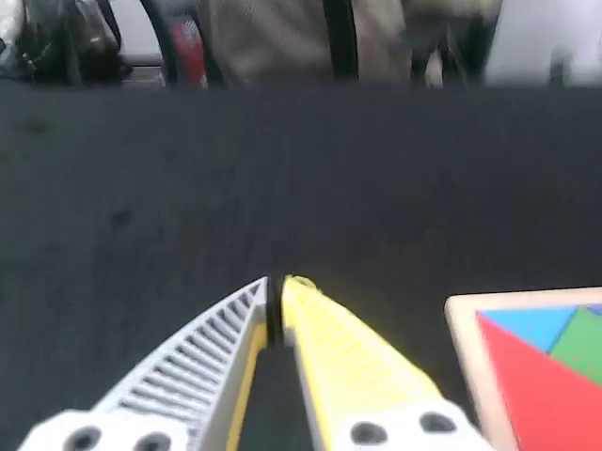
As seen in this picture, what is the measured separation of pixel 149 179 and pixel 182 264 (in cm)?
10.2

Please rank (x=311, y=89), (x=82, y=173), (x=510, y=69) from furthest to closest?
(x=510, y=69), (x=311, y=89), (x=82, y=173)

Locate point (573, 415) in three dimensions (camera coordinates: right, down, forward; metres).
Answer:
(0.121, 0.084, 0.182)

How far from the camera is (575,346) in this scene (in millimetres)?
206

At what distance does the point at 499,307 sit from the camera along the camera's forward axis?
0.225 meters

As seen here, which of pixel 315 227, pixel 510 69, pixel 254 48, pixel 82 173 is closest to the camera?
pixel 315 227

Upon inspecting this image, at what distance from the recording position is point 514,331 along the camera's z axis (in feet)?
0.703

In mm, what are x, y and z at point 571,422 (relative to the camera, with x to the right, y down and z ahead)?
(119, 86, 180)

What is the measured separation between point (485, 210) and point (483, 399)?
13.4 centimetres

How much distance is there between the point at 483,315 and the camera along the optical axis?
22.2cm

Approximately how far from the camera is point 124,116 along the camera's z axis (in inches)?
16.52

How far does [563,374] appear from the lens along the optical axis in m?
0.196

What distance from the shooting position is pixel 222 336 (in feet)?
0.339

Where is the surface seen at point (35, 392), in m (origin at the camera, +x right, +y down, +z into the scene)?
(-0.132, 0.089, 0.221)

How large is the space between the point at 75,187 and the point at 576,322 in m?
0.350

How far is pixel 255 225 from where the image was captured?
296mm

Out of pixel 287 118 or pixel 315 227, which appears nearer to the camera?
pixel 315 227

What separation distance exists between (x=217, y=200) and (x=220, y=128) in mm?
101

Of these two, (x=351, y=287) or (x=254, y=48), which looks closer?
(x=351, y=287)

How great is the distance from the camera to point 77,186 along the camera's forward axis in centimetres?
34.6

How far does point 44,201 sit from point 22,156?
81mm

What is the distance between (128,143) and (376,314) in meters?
0.273

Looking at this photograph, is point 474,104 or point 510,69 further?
point 510,69
